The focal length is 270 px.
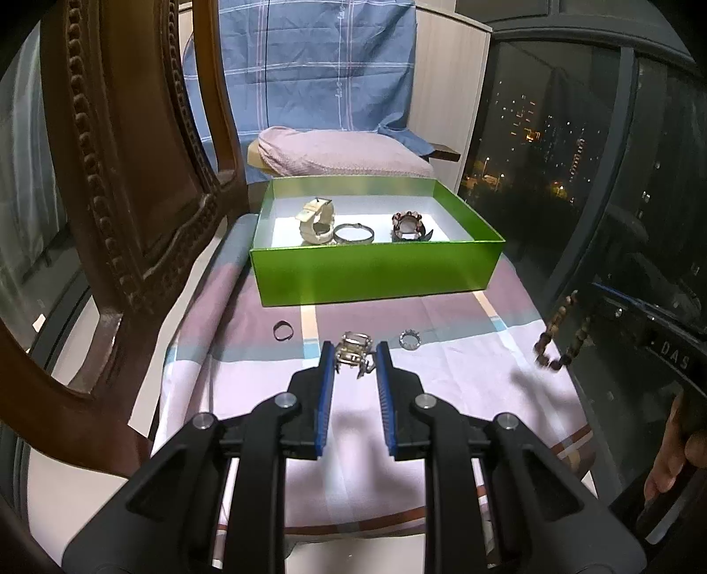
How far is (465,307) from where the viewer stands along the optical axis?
29.7 centimetres

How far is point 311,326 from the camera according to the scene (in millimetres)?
262

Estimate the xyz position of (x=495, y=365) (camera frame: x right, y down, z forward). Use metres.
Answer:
(0.141, 0.084, 0.234)

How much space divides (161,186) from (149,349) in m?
0.13

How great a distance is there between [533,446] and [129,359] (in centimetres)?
20.3

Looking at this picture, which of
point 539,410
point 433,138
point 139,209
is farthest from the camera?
point 433,138

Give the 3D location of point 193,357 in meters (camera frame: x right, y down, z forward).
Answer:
(-0.122, 0.059, 0.176)

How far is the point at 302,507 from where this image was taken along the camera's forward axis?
0.437 feet

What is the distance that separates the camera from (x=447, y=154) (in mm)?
925

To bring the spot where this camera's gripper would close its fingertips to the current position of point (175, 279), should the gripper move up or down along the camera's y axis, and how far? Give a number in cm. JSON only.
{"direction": "up", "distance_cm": 3.6}

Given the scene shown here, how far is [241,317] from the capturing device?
26.1 centimetres

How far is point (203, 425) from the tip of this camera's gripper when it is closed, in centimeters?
8.3

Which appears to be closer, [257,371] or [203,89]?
[257,371]

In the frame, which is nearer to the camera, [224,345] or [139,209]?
[139,209]

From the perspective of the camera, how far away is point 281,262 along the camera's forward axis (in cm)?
24.3

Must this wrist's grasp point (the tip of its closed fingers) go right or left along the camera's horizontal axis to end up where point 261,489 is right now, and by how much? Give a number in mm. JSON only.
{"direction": "left", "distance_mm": 19}

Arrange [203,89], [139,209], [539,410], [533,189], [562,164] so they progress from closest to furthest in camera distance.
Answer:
[139,209] → [539,410] → [203,89] → [562,164] → [533,189]

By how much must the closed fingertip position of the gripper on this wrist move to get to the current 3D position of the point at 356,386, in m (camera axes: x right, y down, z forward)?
(0.003, 0.054, 0.085)

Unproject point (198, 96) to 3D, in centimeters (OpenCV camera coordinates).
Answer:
(-56.7, -67.5, 70.4)

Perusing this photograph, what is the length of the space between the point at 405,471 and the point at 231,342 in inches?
7.48

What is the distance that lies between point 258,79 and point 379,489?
115.6cm

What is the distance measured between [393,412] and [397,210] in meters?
0.41

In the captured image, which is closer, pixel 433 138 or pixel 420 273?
pixel 420 273

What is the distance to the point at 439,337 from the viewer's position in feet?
0.86

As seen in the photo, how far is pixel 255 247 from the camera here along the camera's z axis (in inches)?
9.79

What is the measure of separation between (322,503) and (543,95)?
3.954 feet

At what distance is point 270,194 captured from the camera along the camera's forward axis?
365 mm
